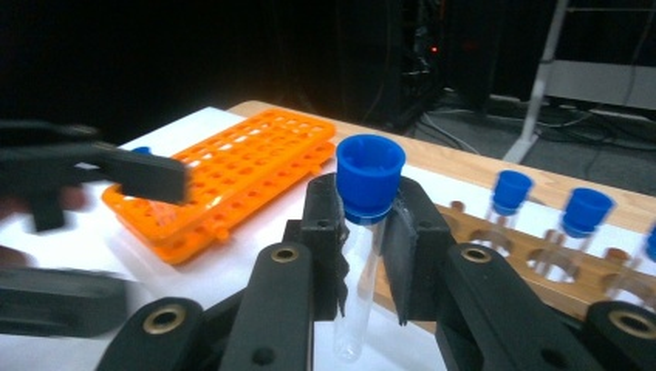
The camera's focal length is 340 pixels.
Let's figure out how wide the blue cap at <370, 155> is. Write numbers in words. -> fourteen millimetres
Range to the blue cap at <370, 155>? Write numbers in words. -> eighty-two millimetres
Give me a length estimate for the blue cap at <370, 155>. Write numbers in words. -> twenty-two millimetres
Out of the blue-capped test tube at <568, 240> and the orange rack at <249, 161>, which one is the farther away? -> the orange rack
